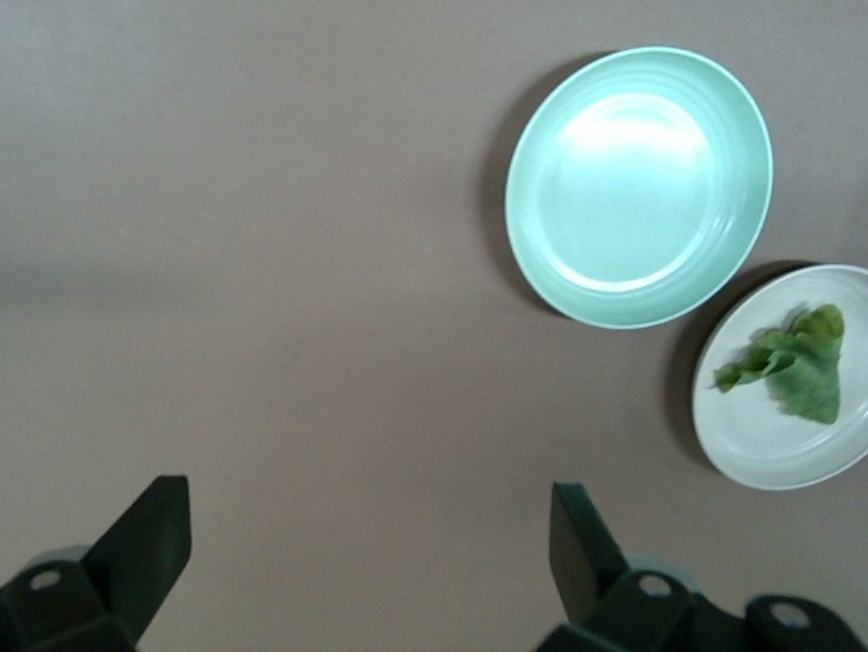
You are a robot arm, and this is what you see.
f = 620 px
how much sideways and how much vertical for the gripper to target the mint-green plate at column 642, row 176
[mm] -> right by 181, up by 112
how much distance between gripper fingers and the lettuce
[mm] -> 439
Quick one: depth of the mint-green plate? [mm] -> 449
